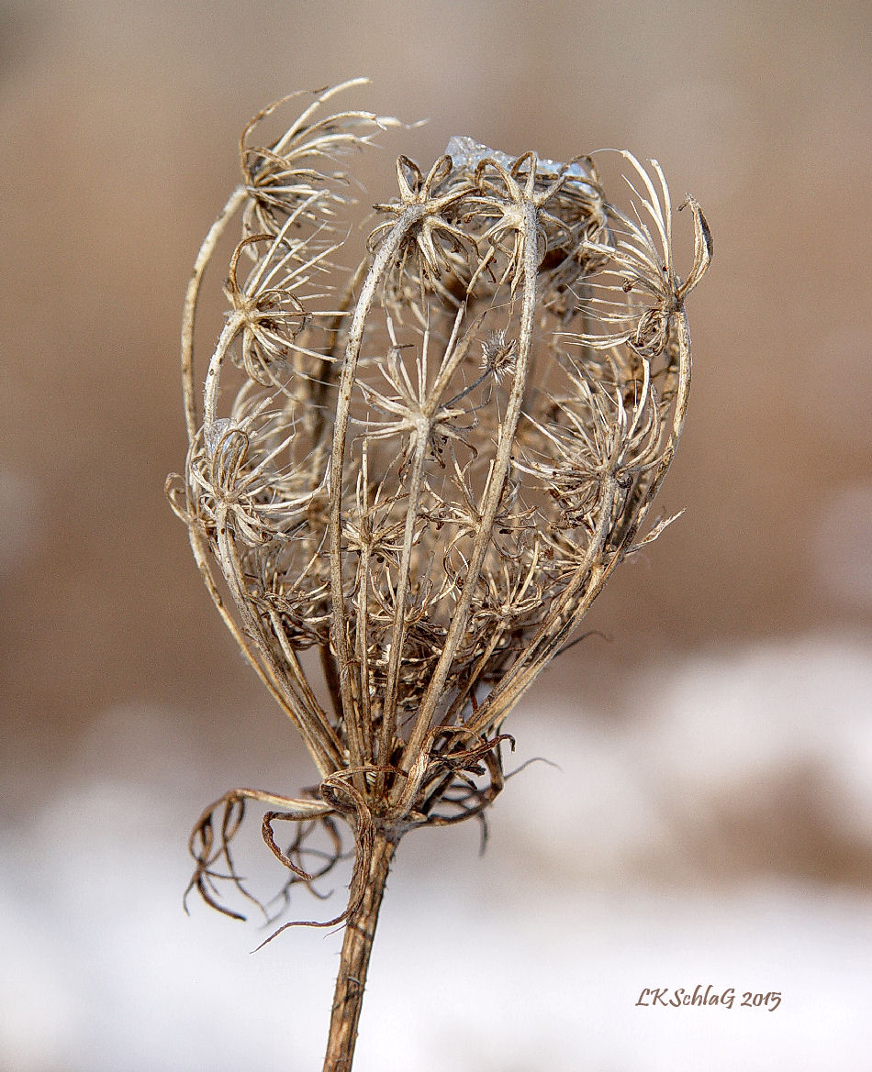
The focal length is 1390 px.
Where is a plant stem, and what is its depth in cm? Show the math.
Location: (356, 959)
Opposite edges: (332, 1071), (382, 833)
Span in pixels = √((382 − 332)² + (1071 − 833)²) = 243 px
Actual span ≈ 1.7 cm
Depth = focal length × actual span ÷ span in pixels = 1390 × 1.7 ÷ 243 = 9.7 cm
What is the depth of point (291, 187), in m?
0.10
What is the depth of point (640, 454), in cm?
9.2
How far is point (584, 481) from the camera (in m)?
0.09
